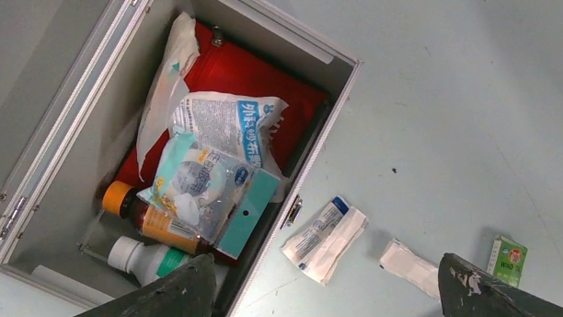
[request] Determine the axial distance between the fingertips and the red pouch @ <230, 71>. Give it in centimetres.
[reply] around 23.9 cm
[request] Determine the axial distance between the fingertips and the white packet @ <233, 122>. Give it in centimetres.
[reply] around 18.9 cm
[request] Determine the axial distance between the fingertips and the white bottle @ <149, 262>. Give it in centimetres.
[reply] around 10.8 cm
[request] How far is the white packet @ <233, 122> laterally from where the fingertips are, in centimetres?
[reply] left by 7.8 cm
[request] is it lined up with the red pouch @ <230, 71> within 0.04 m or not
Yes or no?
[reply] no
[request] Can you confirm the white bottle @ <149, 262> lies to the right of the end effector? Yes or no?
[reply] no
